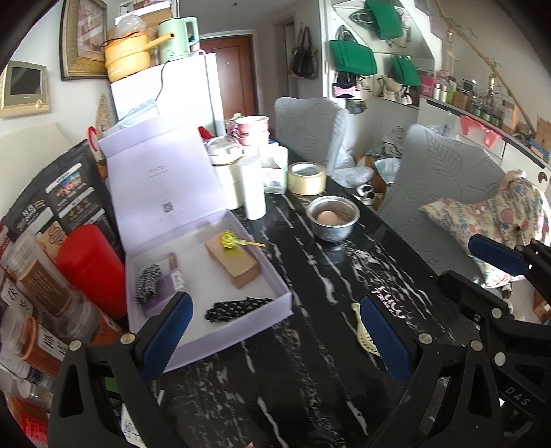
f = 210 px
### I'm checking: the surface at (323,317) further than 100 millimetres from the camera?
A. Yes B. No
A

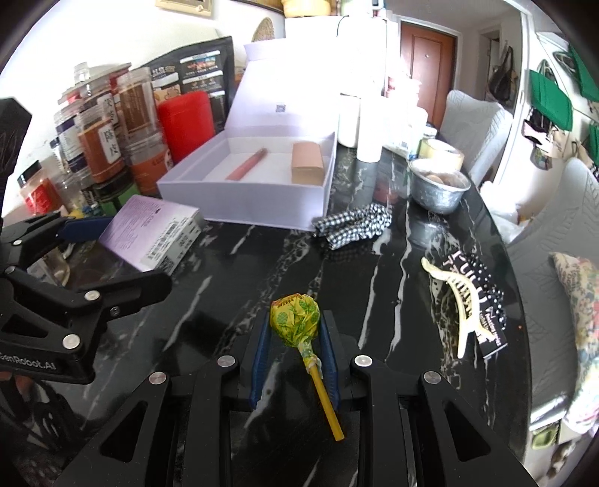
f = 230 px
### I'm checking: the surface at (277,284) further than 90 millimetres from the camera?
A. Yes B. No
A

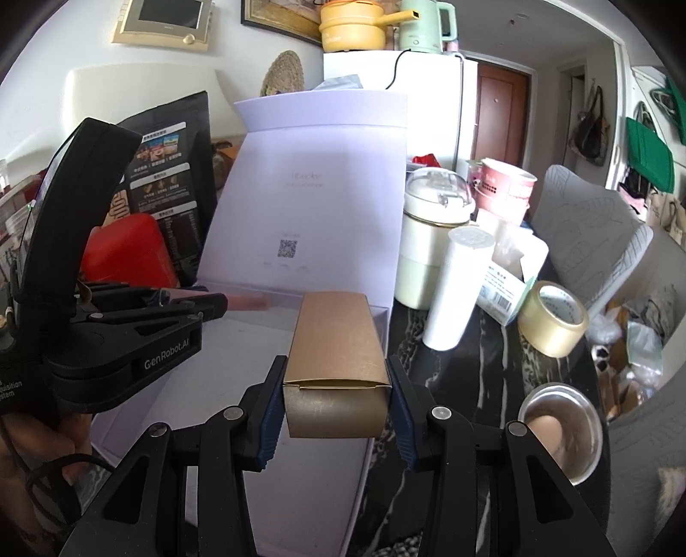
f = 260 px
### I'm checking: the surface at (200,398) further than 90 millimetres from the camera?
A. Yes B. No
A

